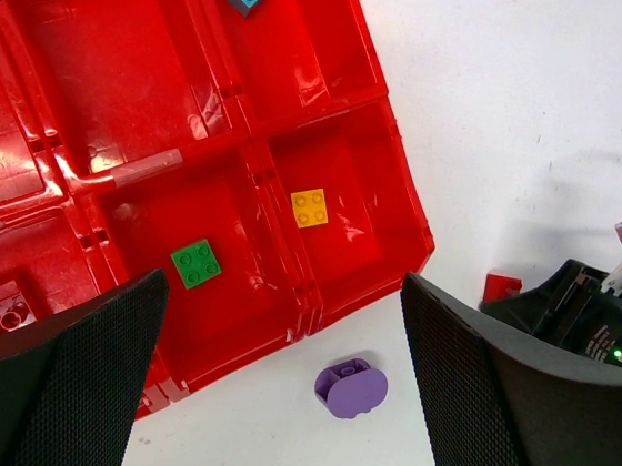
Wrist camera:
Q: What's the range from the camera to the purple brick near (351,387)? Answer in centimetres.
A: 40.0 cm
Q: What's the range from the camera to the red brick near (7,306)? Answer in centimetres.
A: 30.4 cm
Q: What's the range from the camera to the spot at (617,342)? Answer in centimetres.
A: 35.4 cm
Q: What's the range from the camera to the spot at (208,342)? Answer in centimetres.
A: 37.1 cm
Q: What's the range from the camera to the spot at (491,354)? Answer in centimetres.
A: 8.2 cm
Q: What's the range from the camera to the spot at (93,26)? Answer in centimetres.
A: 32.9 cm
